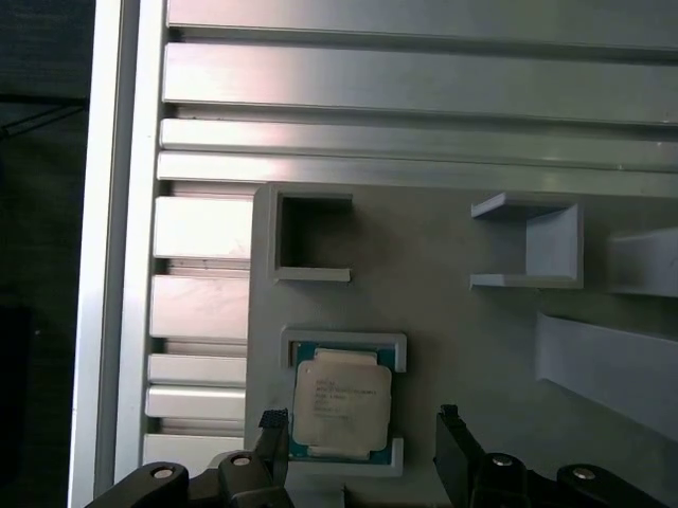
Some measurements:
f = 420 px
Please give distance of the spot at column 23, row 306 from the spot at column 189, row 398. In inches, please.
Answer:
44.2 inches
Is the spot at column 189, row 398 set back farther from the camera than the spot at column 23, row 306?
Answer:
No
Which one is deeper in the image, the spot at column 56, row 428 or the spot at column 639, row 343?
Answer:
The spot at column 56, row 428
